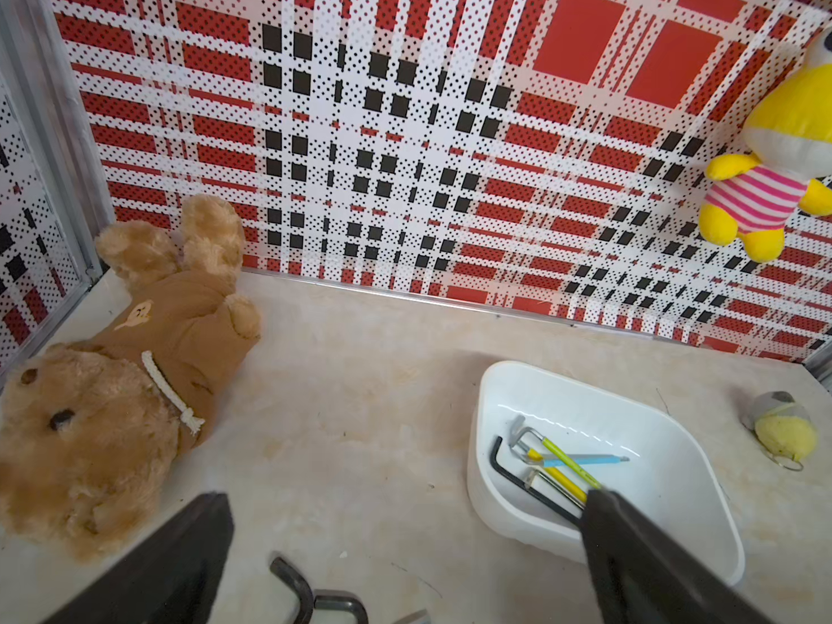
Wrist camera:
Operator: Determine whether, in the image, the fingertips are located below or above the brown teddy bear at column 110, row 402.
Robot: The fingertips appear below the brown teddy bear at column 110, row 402 in the image.
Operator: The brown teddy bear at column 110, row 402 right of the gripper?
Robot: No.
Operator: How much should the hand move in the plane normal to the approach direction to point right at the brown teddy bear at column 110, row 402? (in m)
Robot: It's 0.207 m to the left and 0.097 m down in the gripper's frame.
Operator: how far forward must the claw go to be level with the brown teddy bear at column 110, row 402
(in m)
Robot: 0.146 m ahead.
